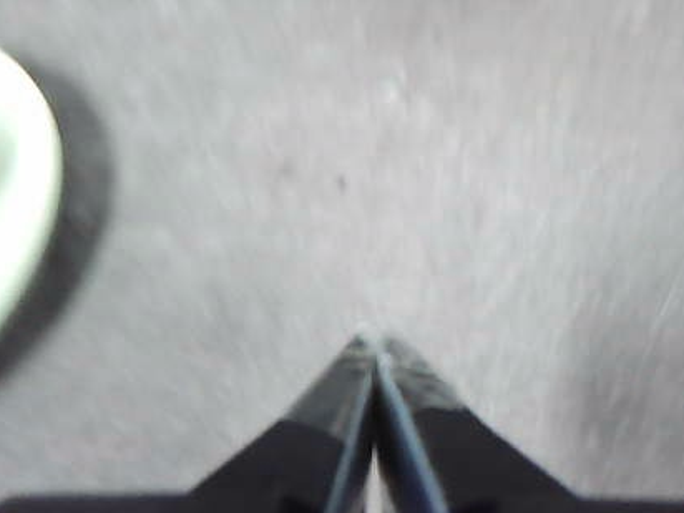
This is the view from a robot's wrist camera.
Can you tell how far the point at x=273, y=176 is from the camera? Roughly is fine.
It's about 31 cm away.
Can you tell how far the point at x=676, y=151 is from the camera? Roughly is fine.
It's about 28 cm away.
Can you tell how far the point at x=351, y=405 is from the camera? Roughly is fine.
It's about 10 cm away.
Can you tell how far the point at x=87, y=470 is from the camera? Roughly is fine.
It's about 27 cm away.
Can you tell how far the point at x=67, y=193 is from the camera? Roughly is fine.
It's about 33 cm away.
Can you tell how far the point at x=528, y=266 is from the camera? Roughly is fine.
It's about 27 cm away.
